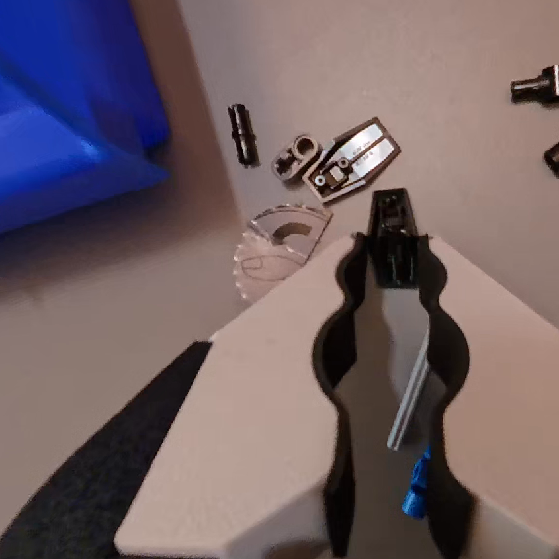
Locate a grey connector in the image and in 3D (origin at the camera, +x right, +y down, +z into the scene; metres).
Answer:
(296,155), at (0.008, -0.034, 0.151)

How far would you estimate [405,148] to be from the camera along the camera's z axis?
0.149 m

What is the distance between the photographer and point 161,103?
0.544 ft

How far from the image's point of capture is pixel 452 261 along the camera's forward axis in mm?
114

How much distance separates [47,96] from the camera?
0.101 m

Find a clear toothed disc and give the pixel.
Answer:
(275, 246)

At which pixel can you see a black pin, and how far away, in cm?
(243,133), 15.8 cm

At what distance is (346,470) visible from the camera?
74 mm

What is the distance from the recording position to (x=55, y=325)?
0.183 m

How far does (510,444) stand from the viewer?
0.070 m
